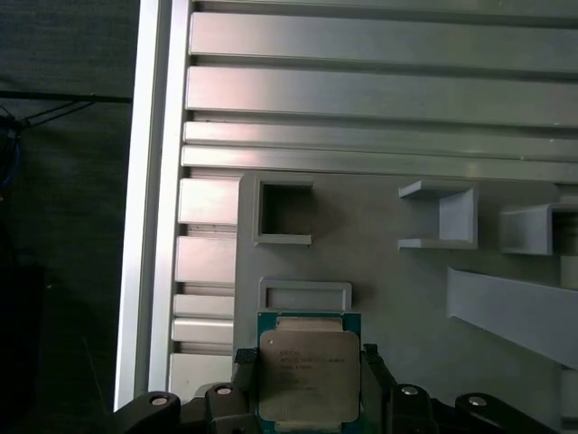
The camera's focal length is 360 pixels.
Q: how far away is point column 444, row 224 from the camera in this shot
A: 23.2 cm
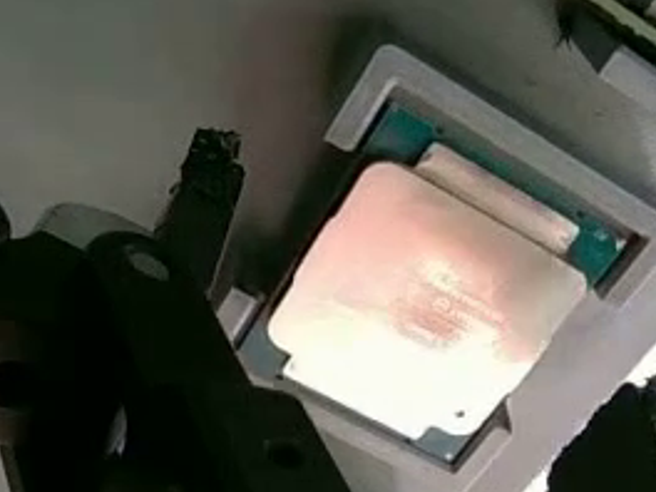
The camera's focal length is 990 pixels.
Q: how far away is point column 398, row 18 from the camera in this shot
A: 15.9 cm
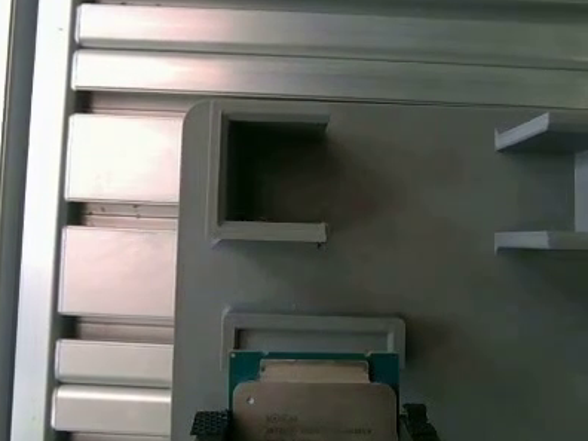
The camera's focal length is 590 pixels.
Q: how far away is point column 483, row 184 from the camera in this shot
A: 20.3 cm
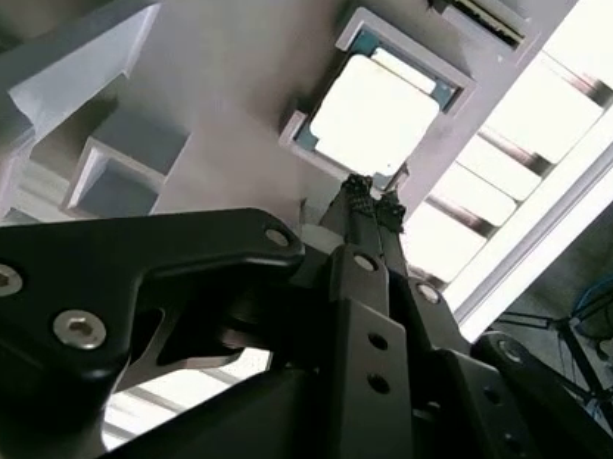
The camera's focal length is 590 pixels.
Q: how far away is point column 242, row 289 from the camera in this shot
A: 10.7 cm
